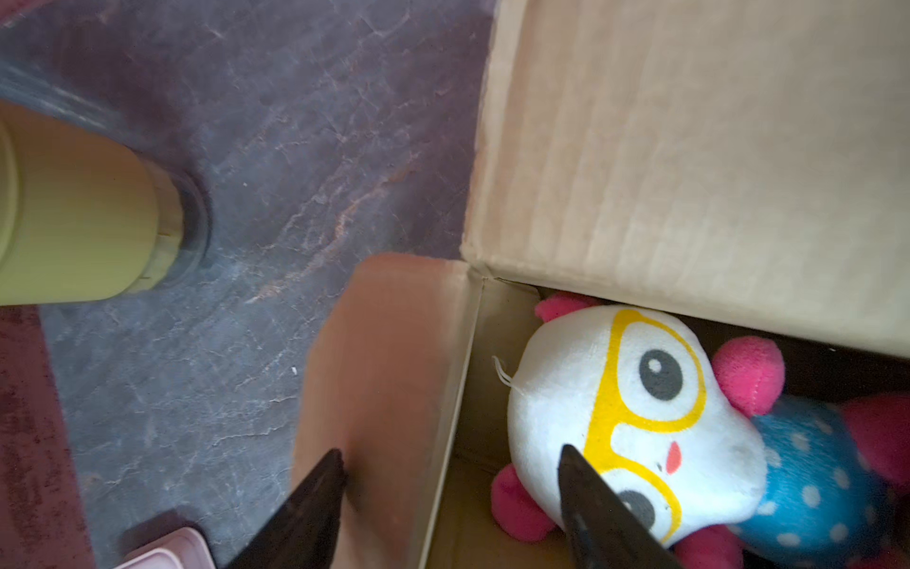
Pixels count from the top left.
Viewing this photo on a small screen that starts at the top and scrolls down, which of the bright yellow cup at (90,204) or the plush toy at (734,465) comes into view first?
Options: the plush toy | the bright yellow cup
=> the bright yellow cup
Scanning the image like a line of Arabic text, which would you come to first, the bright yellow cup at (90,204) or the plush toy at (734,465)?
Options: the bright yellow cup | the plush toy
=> the plush toy
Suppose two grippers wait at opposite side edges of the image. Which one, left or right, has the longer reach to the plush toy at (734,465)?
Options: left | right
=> left
